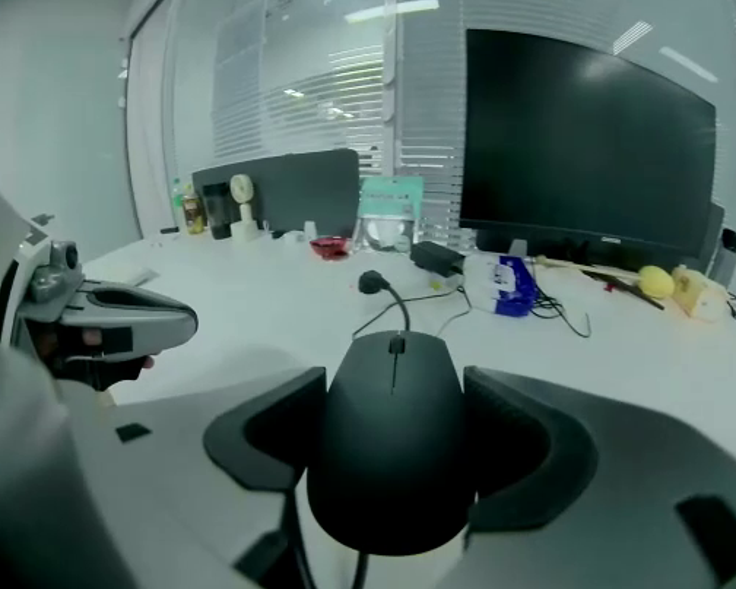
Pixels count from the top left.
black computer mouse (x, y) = [396, 430]
